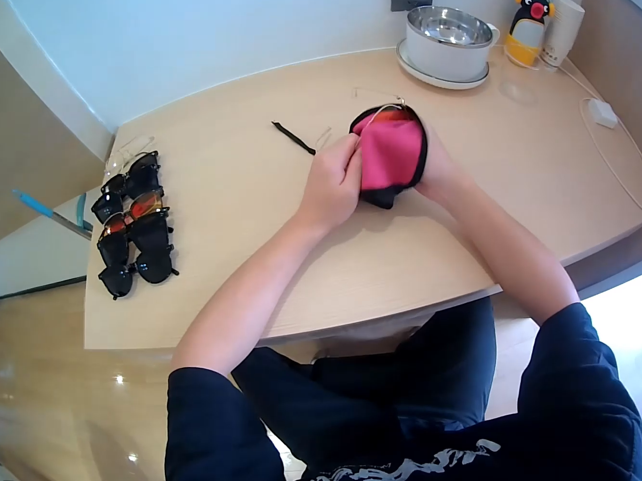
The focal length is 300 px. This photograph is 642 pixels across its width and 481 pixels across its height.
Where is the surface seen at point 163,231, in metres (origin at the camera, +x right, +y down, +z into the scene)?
(-0.226, -0.011, 0.383)

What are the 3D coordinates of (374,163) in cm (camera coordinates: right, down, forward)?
(5.5, -7.9, 29.8)

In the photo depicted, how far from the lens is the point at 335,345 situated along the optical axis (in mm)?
987

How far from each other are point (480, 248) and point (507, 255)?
1.43 inches

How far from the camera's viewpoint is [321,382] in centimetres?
62.2

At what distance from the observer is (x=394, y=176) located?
30.4 cm

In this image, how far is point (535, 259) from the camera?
0.272 m

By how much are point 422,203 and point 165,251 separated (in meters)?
0.354

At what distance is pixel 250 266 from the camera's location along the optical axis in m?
0.317

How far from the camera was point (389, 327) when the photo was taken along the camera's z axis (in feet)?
3.326

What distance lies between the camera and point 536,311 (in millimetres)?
277

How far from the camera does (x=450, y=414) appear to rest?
457 mm

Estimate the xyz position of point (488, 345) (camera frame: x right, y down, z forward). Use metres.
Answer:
(0.359, 0.230, 0.537)

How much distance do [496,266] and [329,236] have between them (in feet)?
0.679

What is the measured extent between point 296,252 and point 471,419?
0.479 metres

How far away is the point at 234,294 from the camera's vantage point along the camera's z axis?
0.302 m
